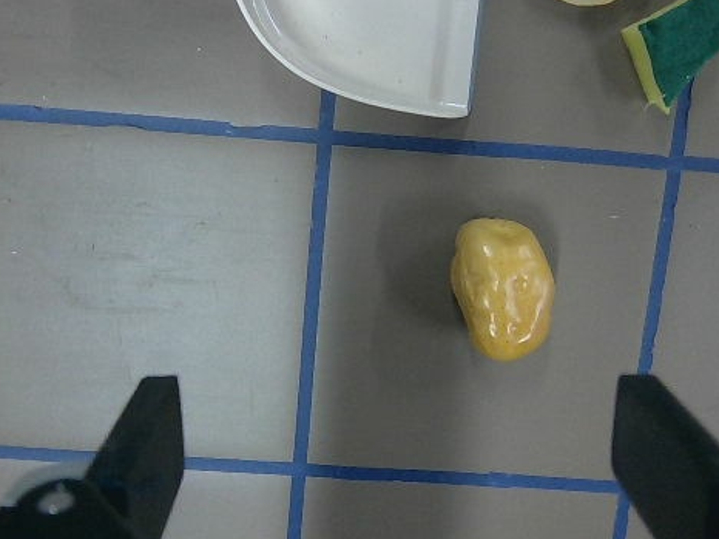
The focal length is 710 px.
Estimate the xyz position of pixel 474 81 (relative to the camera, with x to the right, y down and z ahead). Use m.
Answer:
(0.079, -0.129, 0.486)

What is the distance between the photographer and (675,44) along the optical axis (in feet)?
1.515

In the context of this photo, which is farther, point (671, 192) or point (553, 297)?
point (671, 192)

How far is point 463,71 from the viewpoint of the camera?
476mm

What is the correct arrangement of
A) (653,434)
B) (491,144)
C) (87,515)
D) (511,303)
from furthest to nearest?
(491,144) → (511,303) → (653,434) → (87,515)

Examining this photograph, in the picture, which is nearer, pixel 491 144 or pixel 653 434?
pixel 653 434

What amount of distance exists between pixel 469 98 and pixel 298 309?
7.35 inches

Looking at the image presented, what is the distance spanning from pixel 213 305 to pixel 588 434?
0.914 feet

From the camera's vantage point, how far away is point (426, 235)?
496 mm

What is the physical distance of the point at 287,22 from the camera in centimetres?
46.5

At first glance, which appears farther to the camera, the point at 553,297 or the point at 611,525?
the point at 611,525

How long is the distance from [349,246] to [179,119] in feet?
0.474

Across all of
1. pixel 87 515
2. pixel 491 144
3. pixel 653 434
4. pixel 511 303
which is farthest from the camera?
pixel 491 144

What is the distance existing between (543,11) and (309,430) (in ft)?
1.092

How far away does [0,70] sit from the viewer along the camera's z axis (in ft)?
1.534

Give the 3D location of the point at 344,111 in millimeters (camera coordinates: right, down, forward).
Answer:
(-10, -108, 484)

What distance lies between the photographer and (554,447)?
1.690 feet

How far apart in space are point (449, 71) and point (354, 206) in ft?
0.364

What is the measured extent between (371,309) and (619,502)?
22.5 cm

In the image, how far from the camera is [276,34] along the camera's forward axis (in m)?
0.463

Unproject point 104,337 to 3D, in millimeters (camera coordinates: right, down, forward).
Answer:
(-176, 47, 489)

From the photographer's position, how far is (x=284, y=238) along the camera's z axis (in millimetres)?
490

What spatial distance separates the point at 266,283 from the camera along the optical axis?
0.492m
